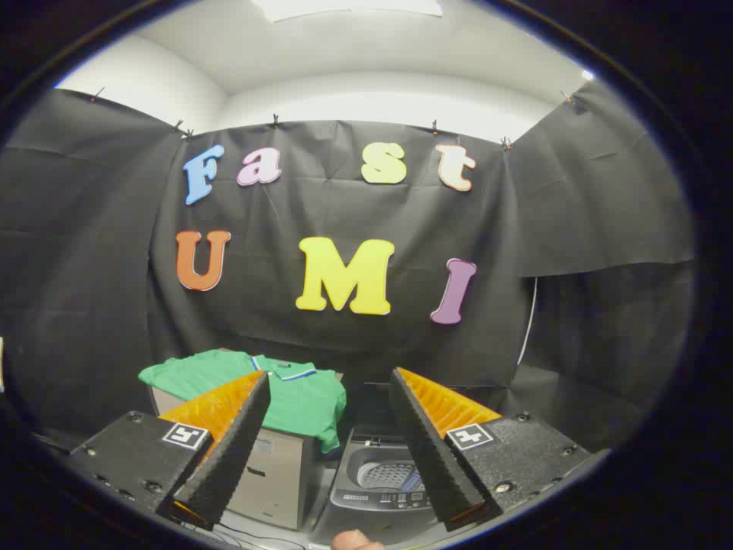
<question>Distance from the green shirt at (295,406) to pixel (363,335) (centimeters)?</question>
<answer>63.7 centimeters.</answer>
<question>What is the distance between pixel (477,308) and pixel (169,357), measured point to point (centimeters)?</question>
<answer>158.7 centimeters.</answer>
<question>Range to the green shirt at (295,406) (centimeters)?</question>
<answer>38.5 centimeters.</answer>
